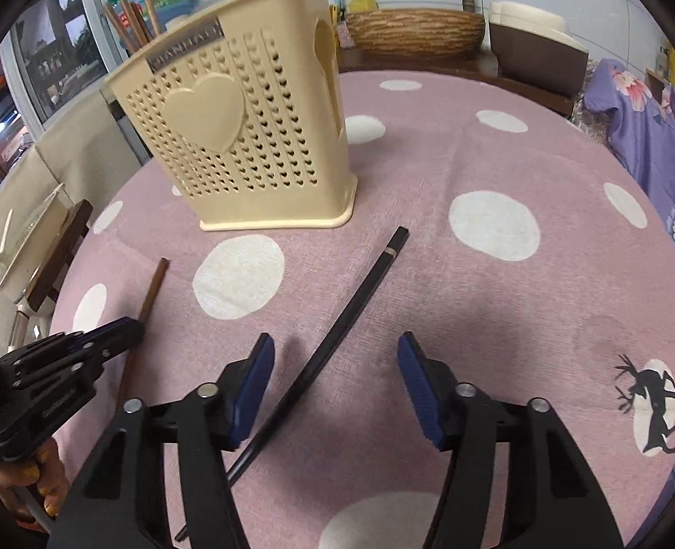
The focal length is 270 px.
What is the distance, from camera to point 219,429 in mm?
63

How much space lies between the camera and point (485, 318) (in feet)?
0.416

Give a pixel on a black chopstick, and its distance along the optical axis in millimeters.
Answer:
[353,309], 141 millimeters

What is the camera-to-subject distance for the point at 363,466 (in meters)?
0.098

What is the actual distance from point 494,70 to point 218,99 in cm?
62.2

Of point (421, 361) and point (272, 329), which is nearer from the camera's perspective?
point (421, 361)

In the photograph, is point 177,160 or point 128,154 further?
point 128,154

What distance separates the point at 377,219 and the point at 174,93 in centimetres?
15.3

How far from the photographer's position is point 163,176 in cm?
31.0

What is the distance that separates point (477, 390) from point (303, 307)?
10.3cm

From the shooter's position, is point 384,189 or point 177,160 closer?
point 177,160

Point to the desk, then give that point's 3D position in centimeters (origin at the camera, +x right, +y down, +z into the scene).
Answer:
[489,152], at (14.5, -11.5, 21.0)

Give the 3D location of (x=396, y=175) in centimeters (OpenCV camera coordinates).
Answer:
(4.8, -8.0, 20.5)

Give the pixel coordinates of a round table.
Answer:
(489, 293)

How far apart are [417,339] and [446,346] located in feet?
0.050

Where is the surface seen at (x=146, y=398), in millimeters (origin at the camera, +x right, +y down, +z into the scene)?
(-124, 82, 130)

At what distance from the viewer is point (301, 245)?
17.9cm

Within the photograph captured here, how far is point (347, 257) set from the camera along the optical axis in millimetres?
166

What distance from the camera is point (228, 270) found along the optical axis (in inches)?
6.99

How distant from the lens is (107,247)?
24.2 centimetres
